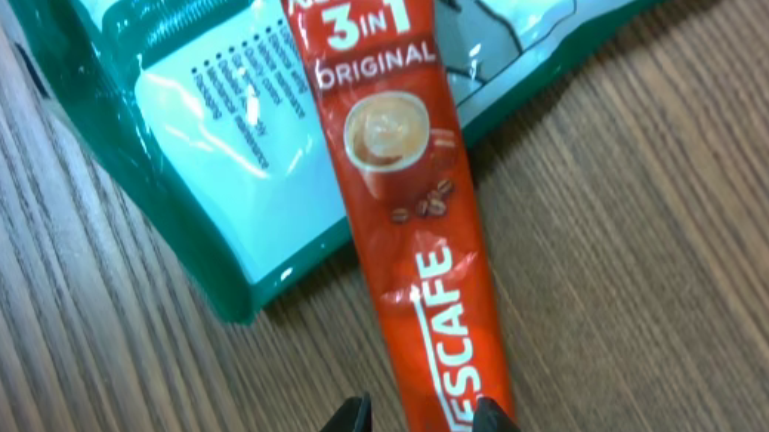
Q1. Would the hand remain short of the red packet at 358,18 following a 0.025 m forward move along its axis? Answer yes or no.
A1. yes

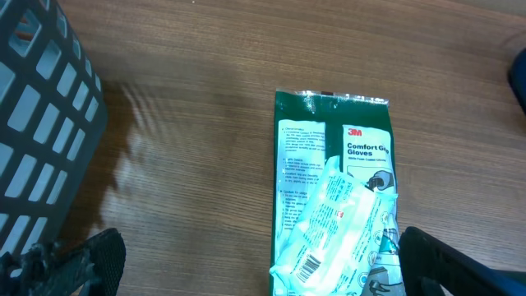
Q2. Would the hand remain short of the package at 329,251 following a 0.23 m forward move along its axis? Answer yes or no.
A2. no

